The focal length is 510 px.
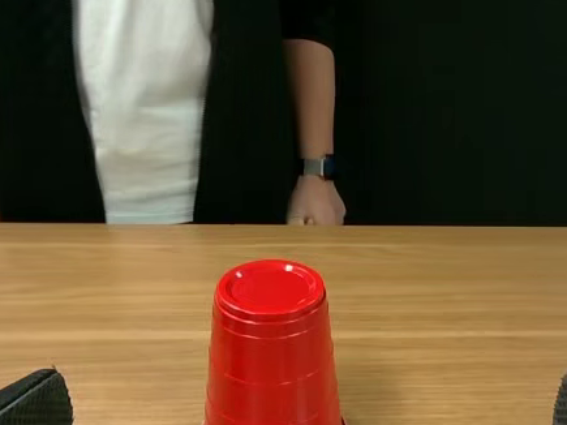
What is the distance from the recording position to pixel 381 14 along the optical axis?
2.484ft

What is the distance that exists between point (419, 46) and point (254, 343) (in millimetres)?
644

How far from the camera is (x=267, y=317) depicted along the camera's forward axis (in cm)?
26.7

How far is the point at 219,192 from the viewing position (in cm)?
68.3

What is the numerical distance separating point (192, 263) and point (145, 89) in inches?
9.06

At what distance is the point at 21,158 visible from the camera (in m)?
0.669

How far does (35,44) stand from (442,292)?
0.546 meters

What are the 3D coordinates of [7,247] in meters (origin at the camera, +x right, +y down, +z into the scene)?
(-0.316, 0.040, 0.593)

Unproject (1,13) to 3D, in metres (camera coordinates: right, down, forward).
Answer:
(-0.327, -0.232, 0.601)

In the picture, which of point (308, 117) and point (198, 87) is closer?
point (198, 87)

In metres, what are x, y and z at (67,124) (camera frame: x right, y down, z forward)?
(-0.272, -0.111, 0.651)

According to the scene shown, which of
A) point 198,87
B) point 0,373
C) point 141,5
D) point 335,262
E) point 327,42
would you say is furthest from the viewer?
point 327,42

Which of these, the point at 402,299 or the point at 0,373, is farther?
the point at 402,299

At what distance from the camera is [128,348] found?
420 mm

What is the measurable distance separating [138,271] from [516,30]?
670mm

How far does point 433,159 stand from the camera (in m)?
0.843

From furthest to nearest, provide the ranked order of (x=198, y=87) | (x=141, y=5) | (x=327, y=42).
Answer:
(x=327, y=42), (x=198, y=87), (x=141, y=5)

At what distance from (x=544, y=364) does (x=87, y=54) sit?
1.913 ft

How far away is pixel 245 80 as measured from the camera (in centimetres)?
63.4

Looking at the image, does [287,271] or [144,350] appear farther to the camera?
[144,350]

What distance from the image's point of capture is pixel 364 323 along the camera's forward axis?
0.447 metres

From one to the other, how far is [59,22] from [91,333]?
0.380m

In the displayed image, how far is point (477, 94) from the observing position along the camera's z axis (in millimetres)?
808
